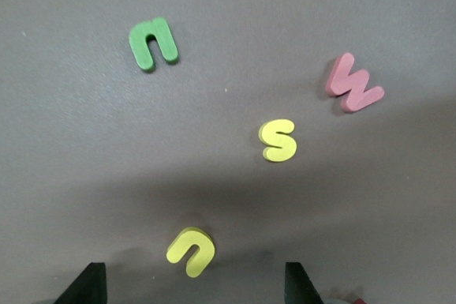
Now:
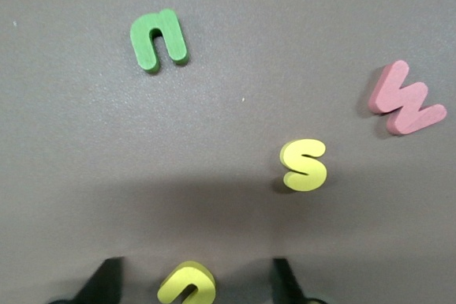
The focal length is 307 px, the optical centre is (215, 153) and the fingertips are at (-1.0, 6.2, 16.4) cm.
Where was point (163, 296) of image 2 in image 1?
[172, 256]
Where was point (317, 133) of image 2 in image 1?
[287, 114]
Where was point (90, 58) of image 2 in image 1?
[93, 61]
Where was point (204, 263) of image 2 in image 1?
[202, 227]
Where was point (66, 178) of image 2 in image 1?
[80, 166]
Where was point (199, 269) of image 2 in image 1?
[199, 232]
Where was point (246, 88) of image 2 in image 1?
[228, 80]
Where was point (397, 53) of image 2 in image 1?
[344, 47]
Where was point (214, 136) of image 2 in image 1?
[204, 121]
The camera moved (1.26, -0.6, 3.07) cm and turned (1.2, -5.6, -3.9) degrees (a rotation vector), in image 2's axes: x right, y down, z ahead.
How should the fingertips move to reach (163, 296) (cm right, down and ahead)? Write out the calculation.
In image 1: (172, 256)
Lens distortion: small
Corrected for the turn = (172, 256) rotated by (-1.2, 5.6, 3.9) degrees = (195, 260)
Shift in y = 260 - 296 = -36 px
Pixels from centre = 260 - 153 = 107 px
Depth = (focal length * move down - pixels from centre * move ahead) / shift = (307 * (-0.6) - 107 * 3.07) / (-36) = (-184.2 - 328.49) / (-36) = -512.69 / (-36) = 14.2 cm
Right of the camera = (x - centre x) * depth / focal length = (163 - 215) * 14.2 / 307 = -2.4 cm
Down from the camera = (y - centre y) * depth / focal length = (296 - 153) * 14.2 / 307 = 6.6 cm
From the fingertips = (right, down, depth) - fingertips = (-2.4, 6.6, 14.2) - (-1.0, 6.2, 16.4) = (-1.4, 0.4, -2.2) cm
Would closing now pinch that exact spot? yes
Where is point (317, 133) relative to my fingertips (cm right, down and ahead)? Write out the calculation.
In image 1: (287, 114)
Lens distortion: small
Corrected for the turn = (287, 114) rotated by (-1.2, 5.6, 3.9) degrees = (322, 126)
Shift in y = 126 - 133 = -7 px, too small to triangulate
Depth ~ 14.9 cm
Right of the camera = (x - centre x) * depth / focal length = (317 - 215) * 14.9 / 307 = 5.0 cm
Down from the camera = (y - centre y) * depth / focal length = (133 - 153) * 14.9 / 307 = -1.0 cm
From the fingertips = (right, down, depth) - fingertips = (5.0, -1.0, 14.9) - (-1.0, 6.2, 16.4) = (6.0, -7.2, -1.5) cm
Would closing now pinch that exact spot? no
